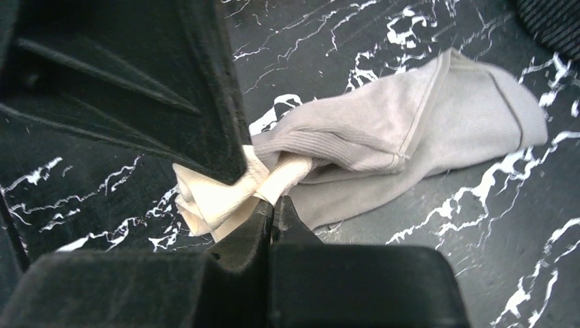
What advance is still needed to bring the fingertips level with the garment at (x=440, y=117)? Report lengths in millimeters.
70 mm.
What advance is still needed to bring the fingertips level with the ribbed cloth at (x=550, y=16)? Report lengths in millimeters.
152 mm.
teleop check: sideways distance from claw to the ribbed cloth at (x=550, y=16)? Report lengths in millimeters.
213 mm right.
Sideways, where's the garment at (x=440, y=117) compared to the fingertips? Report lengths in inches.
4.3 in right.
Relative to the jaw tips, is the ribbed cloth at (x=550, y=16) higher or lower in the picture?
Higher.
